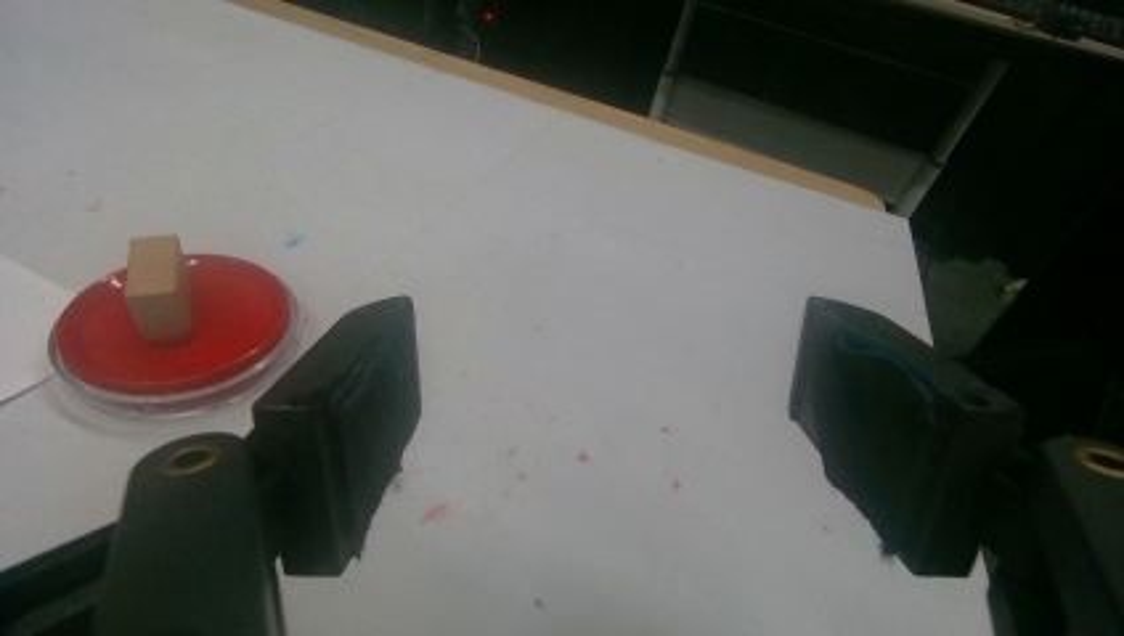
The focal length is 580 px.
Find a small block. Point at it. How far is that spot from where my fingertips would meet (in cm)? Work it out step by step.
Where the fingertips would meet: pixel (606, 362), depth ≈ 11.2 cm
Small block: pixel (157, 284), depth ≈ 19.4 cm
Forward = object depth − fingertip depth = 19.4 − 11.2 = 8.2 cm
Right of the fingertips ≈ -14.6 cm
Down from the fingertips ≈ -2.0 cm
Straight-line distance = √(forward² + right² + down²) = √(8.2² + (-14.6)² + (-2.0)²) = 16.9 cm
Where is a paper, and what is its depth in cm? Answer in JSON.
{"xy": [35, 298], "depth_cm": 22.8}
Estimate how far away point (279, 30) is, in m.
0.505
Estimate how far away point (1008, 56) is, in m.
1.304
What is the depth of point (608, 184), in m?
0.391
